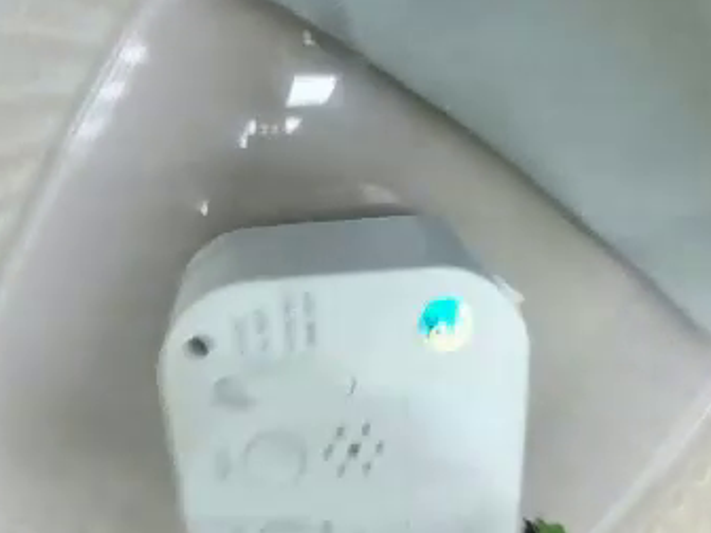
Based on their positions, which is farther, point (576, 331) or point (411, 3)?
point (576, 331)

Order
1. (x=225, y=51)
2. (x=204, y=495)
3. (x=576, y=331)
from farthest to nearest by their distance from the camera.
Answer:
(x=576, y=331), (x=225, y=51), (x=204, y=495)

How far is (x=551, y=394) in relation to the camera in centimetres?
20.5

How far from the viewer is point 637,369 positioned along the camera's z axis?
8.10 inches

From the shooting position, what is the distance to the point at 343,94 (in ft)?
0.573

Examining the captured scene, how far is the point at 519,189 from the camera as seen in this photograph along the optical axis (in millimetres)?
186

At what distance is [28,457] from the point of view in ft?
0.632

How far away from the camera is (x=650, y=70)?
108mm

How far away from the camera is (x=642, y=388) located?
20.8 centimetres

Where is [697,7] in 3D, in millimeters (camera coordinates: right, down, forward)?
(46, -35, 92)

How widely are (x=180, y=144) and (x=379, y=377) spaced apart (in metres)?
0.078

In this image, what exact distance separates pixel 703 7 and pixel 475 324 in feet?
0.210

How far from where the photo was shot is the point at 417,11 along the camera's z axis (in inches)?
5.20

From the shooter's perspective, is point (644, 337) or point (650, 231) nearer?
point (650, 231)

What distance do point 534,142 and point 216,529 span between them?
96 mm

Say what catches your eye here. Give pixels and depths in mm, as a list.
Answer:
- box (348,487): 136 mm
- pouch (561,87): 127 mm

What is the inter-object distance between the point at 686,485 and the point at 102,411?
7.06 inches

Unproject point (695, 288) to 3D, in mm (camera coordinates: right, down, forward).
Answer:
(74, 4, 156)
